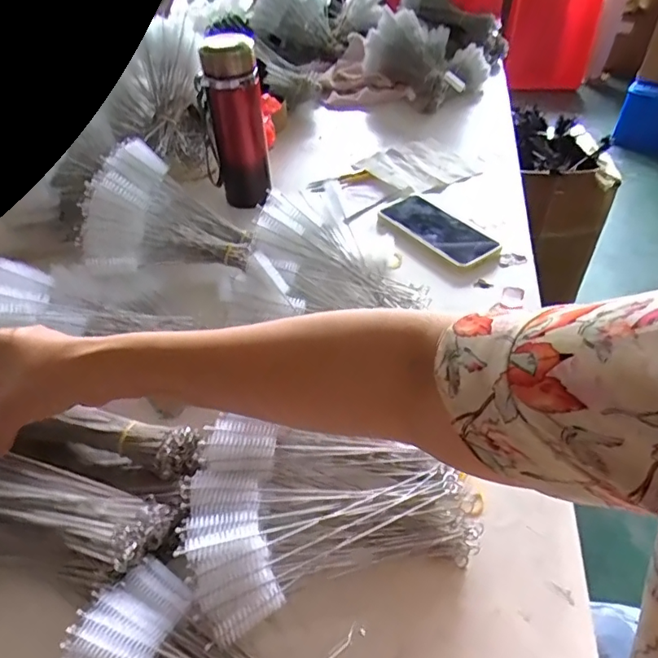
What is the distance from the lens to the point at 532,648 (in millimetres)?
345

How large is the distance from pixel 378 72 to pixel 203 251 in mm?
634

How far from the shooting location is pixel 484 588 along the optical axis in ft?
1.219

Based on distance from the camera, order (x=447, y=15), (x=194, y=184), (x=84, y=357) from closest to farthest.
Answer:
(x=84, y=357), (x=194, y=184), (x=447, y=15)

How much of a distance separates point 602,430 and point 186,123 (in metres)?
0.652

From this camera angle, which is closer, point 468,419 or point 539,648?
point 468,419

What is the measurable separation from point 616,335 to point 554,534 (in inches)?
9.78

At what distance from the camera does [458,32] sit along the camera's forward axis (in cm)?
101.5

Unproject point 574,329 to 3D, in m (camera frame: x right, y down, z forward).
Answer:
(0.107, 0.000, 0.222)

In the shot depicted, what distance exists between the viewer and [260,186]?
0.728 m

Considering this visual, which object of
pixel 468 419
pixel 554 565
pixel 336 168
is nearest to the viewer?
pixel 468 419

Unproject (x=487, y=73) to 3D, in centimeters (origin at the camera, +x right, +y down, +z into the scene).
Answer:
(31.8, -51.3, 102.9)

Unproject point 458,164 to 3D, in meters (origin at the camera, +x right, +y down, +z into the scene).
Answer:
(0.206, -0.261, 0.811)

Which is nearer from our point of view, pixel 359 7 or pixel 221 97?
pixel 221 97

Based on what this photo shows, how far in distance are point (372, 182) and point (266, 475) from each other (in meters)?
0.493

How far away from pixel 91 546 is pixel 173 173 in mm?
521

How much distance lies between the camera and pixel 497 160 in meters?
0.783

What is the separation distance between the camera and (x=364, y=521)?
0.372 m

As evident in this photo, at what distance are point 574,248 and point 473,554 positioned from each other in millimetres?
1239

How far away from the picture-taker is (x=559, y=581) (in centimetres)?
37.2

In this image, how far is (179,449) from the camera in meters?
0.413

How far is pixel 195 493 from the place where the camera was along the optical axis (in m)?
0.373

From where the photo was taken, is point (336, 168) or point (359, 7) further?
point (359, 7)
